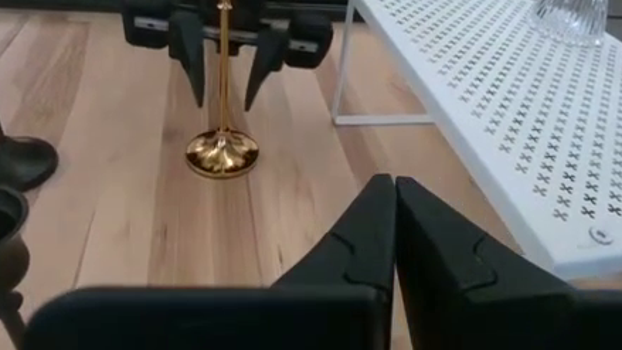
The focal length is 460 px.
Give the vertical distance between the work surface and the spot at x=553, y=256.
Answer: roughly 0.153 m
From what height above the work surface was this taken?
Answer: roughly 0.287 m
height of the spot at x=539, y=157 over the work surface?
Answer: roughly 0.152 m
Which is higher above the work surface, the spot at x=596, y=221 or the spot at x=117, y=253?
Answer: the spot at x=596, y=221
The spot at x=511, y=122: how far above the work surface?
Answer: roughly 0.152 m
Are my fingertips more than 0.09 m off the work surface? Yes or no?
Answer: yes
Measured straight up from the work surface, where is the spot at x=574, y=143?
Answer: roughly 0.152 m
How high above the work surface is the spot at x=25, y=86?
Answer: roughly 0.000 m
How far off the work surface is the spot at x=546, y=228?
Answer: roughly 0.153 m
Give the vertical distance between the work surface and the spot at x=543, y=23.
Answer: roughly 0.158 m
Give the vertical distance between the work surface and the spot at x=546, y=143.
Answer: roughly 0.152 m
